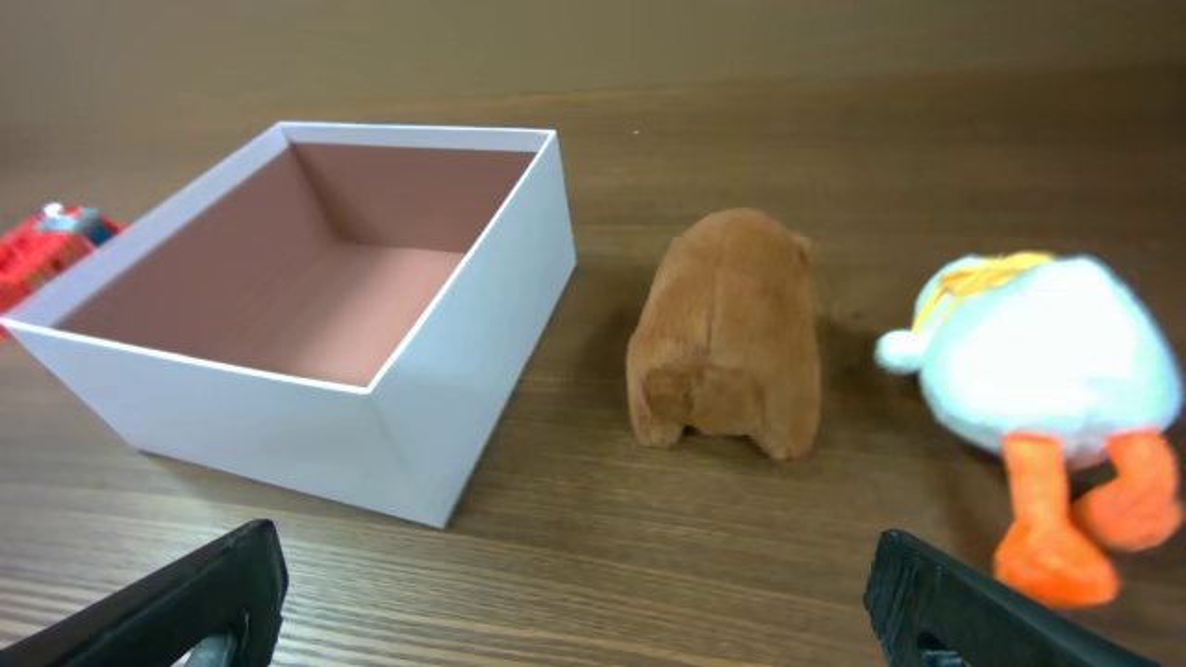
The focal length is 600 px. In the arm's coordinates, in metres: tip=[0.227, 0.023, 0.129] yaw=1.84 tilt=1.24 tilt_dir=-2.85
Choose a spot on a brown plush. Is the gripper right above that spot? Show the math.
Brown plush: pixel (723, 354)
Where the gripper would land: below the image
Offset right in the image ≈ 0.045 m
Offset up in the image ≈ 0.115 m
Image right, in the arm's axes = (cos(yaw), sin(yaw)) = (cos(1.84), sin(1.84)) = (-0.266, 0.964)
Image up, in the arm's axes = (-sin(yaw), cos(yaw)) = (-0.964, -0.266)
Move = offset right × image right + offset up × image up = 0.045 × (-0.266, 0.964) + 0.115 × (-0.964, -0.266) = (-0.123, 0.013) m
New position = tip + move = (0.227, 0.023) + (-0.123, 0.013) = (0.104, 0.036) m
Distance to move = √((-0.123)² + 0.013²) = 0.124 m
Lined up (within 0.02 m)? 0.124 ≥ 0.02, so no
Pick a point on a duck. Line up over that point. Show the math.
Duck: pixel (1034, 351)
Where the gripper would land: below the image
Offset right in the image ≈ 0.153 m
Offset up in the image ≈ 0.104 m
Image right, in the arm's axes = (cos(yaw), sin(yaw)) = (cos(1.84), sin(1.84)) = (-0.266, 0.964)
Image up, in the arm's axes = (-sin(yaw), cos(yaw)) = (-0.964, -0.266)
Move = offset right × image right + offset up × image up = 0.153 × (-0.266, 0.964) + 0.104 × (-0.964, -0.266) = (-0.141, 0.120) m
New position = tip + move = (0.227, 0.023) + (-0.141, 0.120) = (0.086, 0.143) m
Distance to move = √((-0.141)² + 0.120²) = 0.185 m
Lined up already (within 0.02 m)? 0.185 ≥ 0.02, so no
